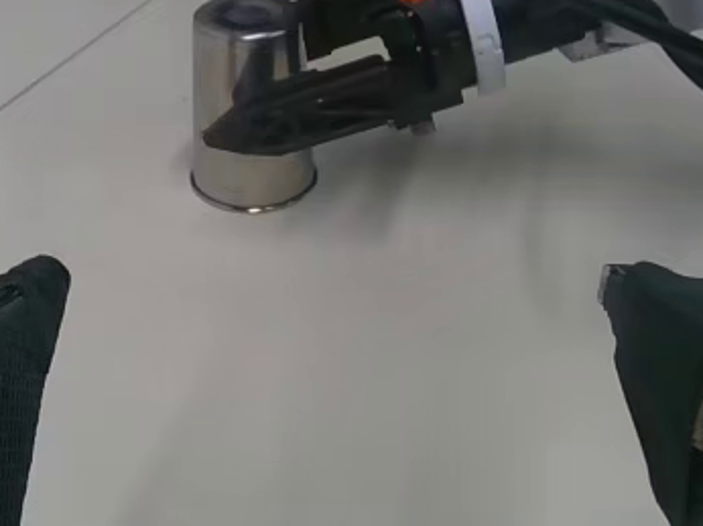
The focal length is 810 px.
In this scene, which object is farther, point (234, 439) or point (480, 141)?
point (480, 141)

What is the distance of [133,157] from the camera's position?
367 mm

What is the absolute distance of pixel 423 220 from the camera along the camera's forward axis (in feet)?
1.119

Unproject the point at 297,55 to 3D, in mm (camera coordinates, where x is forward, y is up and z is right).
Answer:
(335, 88, -23)

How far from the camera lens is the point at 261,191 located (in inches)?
13.39

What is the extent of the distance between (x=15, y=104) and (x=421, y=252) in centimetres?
22.9

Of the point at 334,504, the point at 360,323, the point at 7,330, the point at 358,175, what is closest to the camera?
the point at 7,330

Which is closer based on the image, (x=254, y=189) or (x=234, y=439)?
(x=234, y=439)

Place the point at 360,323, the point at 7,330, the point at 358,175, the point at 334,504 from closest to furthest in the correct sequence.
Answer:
the point at 7,330
the point at 334,504
the point at 360,323
the point at 358,175

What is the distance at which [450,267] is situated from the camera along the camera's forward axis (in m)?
0.320

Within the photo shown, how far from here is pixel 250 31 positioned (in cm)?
31.8

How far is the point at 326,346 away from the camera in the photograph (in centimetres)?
28.5

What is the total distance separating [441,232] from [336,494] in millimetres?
133

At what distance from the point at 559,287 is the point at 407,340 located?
66 mm

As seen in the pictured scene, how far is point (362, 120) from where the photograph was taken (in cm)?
30.3

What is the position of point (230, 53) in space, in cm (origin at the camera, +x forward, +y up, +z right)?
(32.0, 8.6, -4.9)

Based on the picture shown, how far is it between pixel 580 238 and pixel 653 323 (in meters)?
0.253

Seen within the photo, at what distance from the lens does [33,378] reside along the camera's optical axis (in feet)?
0.289

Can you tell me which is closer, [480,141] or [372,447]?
[372,447]

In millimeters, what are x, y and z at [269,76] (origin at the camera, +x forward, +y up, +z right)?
(326, 77, -34)

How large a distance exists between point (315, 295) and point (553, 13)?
13.4cm

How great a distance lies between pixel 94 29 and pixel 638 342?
44.5 cm

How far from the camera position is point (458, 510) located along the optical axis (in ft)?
0.774
